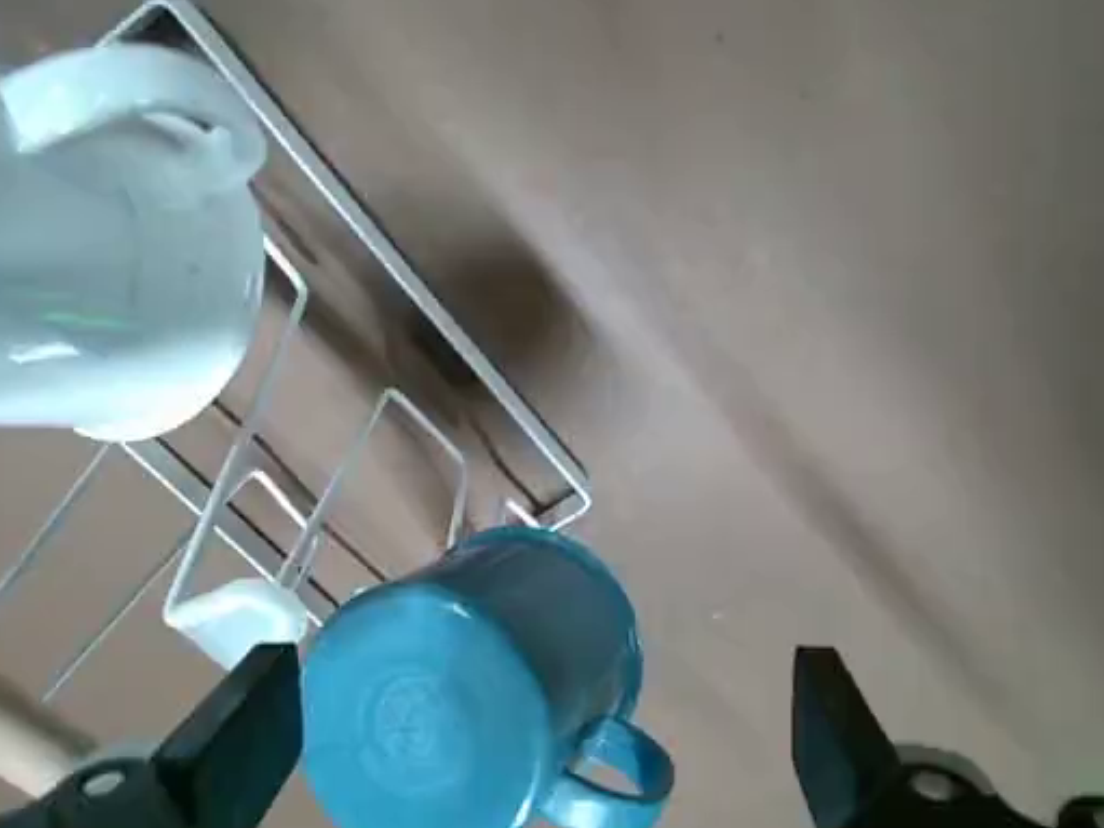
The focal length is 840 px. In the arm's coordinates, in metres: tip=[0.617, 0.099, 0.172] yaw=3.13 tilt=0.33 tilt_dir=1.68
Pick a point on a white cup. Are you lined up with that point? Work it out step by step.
White cup: pixel (74, 236)
Going straight down, the gripper lands at: (560, 320)
Gap right in the picture ≈ -0.079 m
Gap up in the picture ≈ 0.076 m
Picture right, in the arm's axes = (cos(yaw), sin(yaw)) = (cos(3.13), sin(3.13)) = (-1.000, 0.012)
Picture up, in the arm's axes = (-sin(yaw), cos(yaw)) = (-0.012, -1.000)
Move = gap right · picture right + gap up · picture up = -0.079 · (-1.000, 0.012) + 0.076 · (-0.012, -1.000) = (0.078, -0.077) m
Target = tip + move = (0.617, 0.099) + (0.078, -0.077) = (0.695, 0.022) m
Length of the move = √(0.078² + (-0.077)²) = 0.110 m
Lined up (within 0.02 m)? 0.110 ≥ 0.02, so no
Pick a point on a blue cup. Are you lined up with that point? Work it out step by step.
Blue cup: pixel (474, 690)
Going straight down, the gripper lands at: (560, 320)
Gap right in the picture ≈ -0.019 m
Gap up in the picture ≈ -0.028 m
Picture right, in the arm's axes = (cos(yaw), sin(yaw)) = (cos(3.13), sin(3.13)) = (-1.000, 0.012)
Picture up, in the arm's axes = (-sin(yaw), cos(yaw)) = (-0.012, -1.000)
Move = gap right · picture right + gap up · picture up = -0.019 · (-1.000, 0.012) + (-0.028) · (-0.012, -1.000) = (0.019, 0.028) m
Target = tip + move = (0.617, 0.099) + (0.019, 0.028) = (0.636, 0.127) m
Length of the move = √(0.019² + 0.028²) = 0.034 m
Lined up (within 0.02 m)? 0.034 ≥ 0.02, so no
